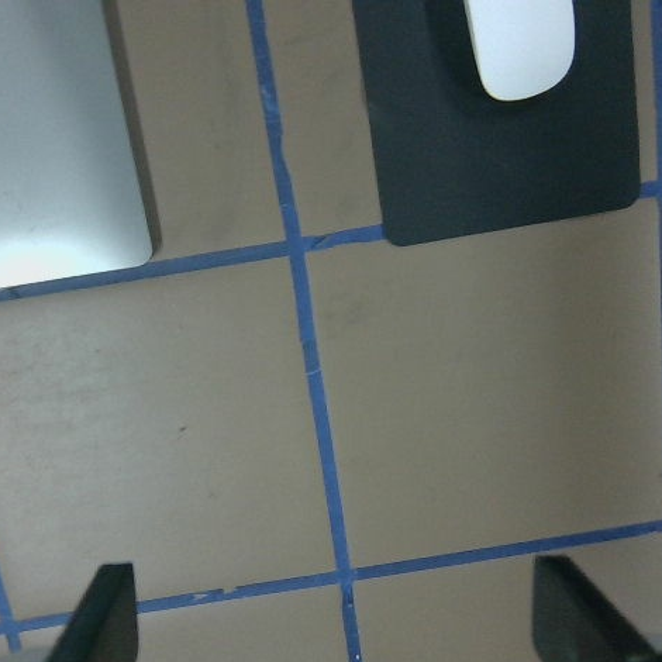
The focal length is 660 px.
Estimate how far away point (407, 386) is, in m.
0.442
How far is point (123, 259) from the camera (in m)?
0.411
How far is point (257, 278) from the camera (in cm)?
42.1
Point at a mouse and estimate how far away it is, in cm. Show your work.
Pixel: (524, 38)
Opposite edges: (473, 50), (573, 50)
Size in pixels = 573 - 473 = 100 px
Real size ≈ 5.9 cm
Depth = focal length · real size / size in pixels = 660 · 5.9 / 100 = 38.9 cm
